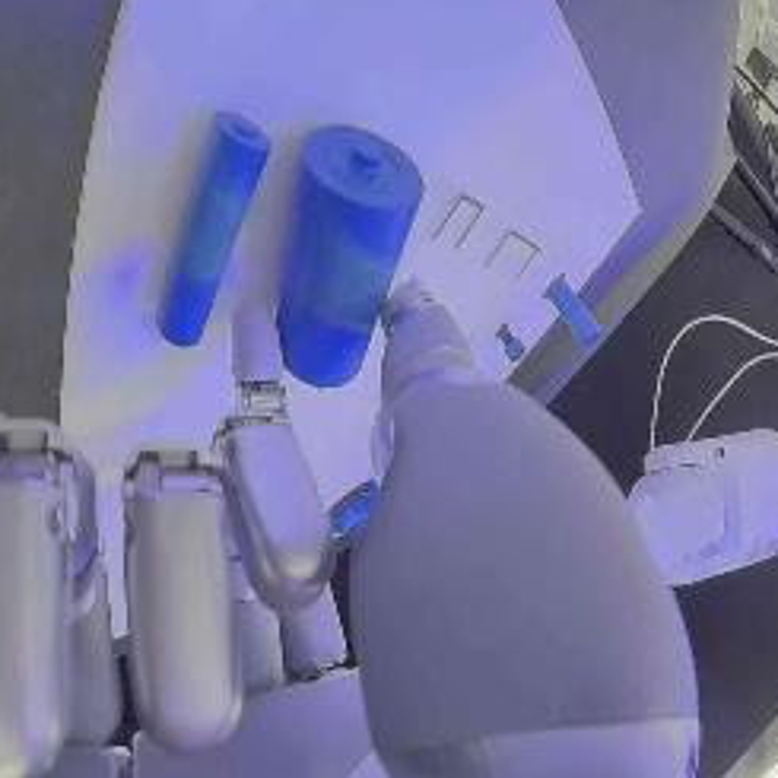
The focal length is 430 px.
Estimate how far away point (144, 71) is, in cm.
7.2
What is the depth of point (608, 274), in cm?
38.4
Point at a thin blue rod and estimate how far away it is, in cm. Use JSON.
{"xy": [211, 227], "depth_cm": 9.1}
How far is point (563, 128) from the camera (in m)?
0.164
